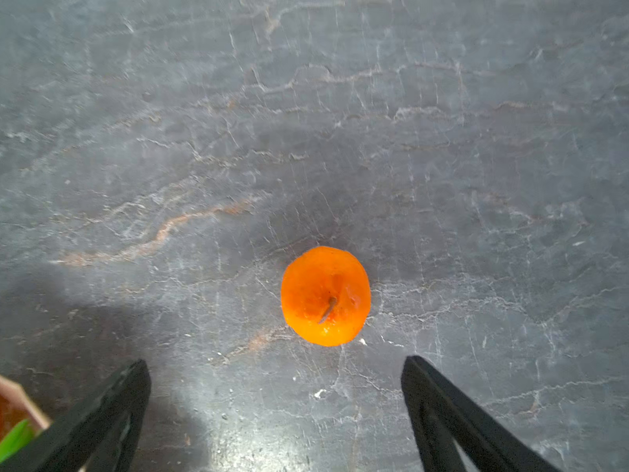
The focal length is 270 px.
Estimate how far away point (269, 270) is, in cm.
21.0
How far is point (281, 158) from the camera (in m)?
0.22
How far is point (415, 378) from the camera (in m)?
0.09
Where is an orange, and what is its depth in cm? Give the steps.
Location: (325, 281)
Edges: (280, 296), (370, 296)
Apparent size = 370 - 280 = 90 px
Physical size ≈ 5.7 cm
Distance = focal length * physical size / apparent size = 270 * 5.7 / 90 = 17.1 cm
